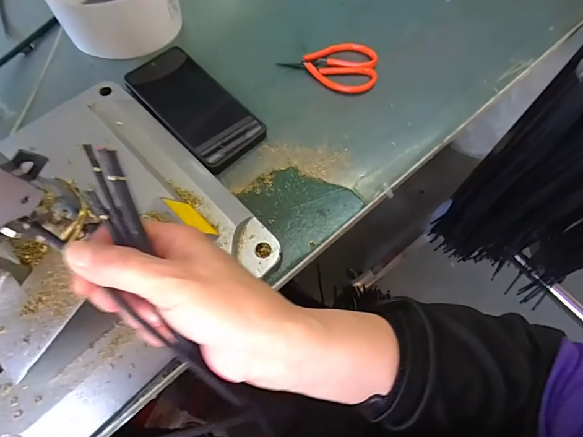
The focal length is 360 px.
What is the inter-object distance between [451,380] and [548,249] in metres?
0.736

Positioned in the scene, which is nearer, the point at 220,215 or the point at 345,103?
the point at 220,215

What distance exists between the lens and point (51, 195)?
0.196 meters

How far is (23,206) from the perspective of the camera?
0.528ft

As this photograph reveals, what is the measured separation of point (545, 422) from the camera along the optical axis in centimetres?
21.5

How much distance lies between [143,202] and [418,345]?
0.237m

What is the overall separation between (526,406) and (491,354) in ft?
0.123

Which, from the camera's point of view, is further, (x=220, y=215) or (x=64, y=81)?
(x=64, y=81)

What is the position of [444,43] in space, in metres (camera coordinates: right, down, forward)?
(0.187, -0.215, 0.446)

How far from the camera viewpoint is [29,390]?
270mm

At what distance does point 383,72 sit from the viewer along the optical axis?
0.432 meters

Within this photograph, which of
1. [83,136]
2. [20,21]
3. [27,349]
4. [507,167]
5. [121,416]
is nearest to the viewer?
[27,349]

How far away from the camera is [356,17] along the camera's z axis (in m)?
0.466

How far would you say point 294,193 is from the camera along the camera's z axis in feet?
1.203

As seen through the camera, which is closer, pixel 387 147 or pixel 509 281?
pixel 387 147

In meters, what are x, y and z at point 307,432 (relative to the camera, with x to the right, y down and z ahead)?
(0.017, 0.222, 0.377)

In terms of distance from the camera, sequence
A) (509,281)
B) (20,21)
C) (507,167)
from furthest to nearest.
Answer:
(509,281) → (507,167) → (20,21)

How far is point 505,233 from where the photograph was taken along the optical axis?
2.749 ft

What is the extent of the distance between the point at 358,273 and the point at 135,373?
2.890 ft

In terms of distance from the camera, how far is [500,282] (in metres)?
0.877

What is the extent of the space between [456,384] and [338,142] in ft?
0.842

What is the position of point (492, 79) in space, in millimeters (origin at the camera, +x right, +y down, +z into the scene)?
(234, -161, 422)

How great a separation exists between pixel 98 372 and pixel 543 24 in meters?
0.620
